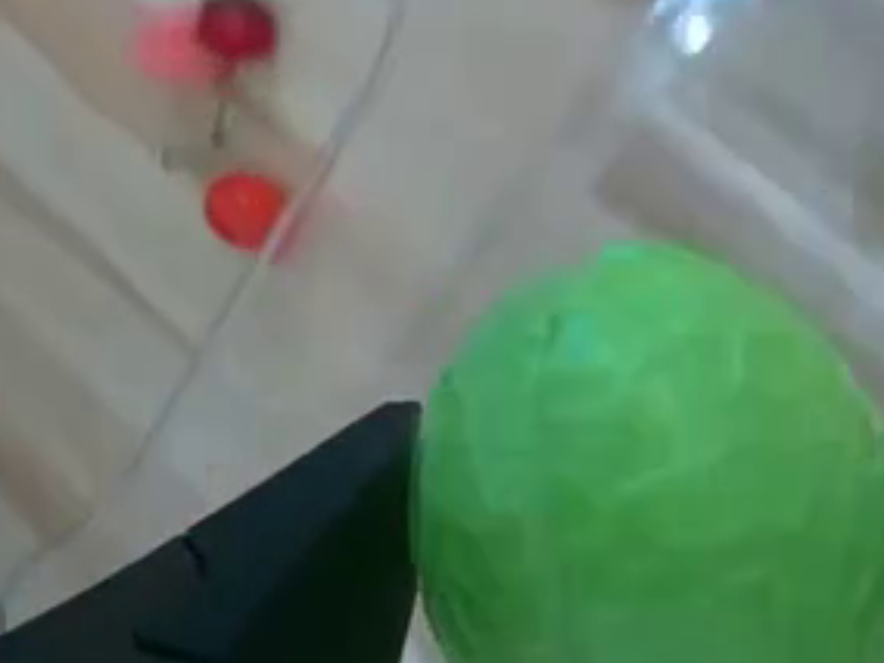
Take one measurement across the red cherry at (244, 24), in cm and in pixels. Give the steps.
Physical size ≈ 2.2 cm
Edge pixels: (197, 24), (275, 24)
Size in the image = 275 - 197 = 78 px
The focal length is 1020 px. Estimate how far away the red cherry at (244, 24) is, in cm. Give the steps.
Depth = focal length × physical size / size in the image = 1020 × 2.2 / 78 = 28.8 cm
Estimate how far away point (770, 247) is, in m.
0.256
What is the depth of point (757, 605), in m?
0.084
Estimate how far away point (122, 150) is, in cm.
34.4
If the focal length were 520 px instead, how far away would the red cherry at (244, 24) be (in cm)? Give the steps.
Depth = focal length × physical size / size in the image = 520 × 2.2 / 78 = 14.7 cm
